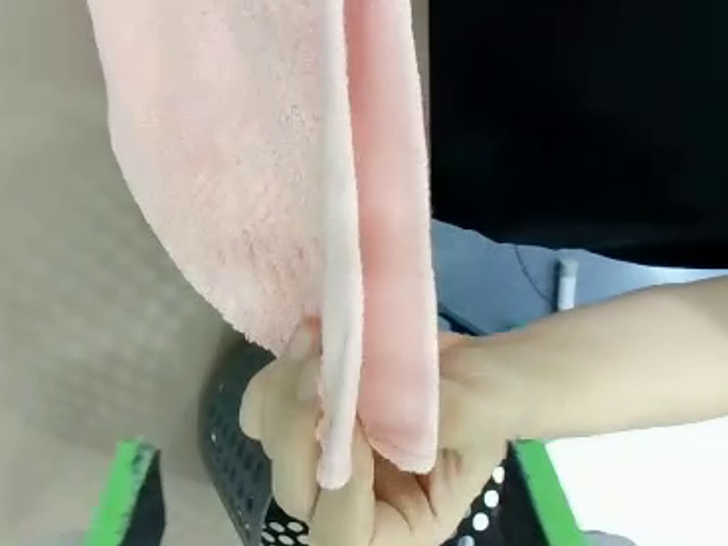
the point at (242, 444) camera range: 51.4 cm
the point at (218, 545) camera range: 65.9 cm
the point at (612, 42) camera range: 52.0 cm
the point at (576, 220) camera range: 64.1 cm
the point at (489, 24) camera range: 62.5 cm
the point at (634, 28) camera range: 50.2 cm
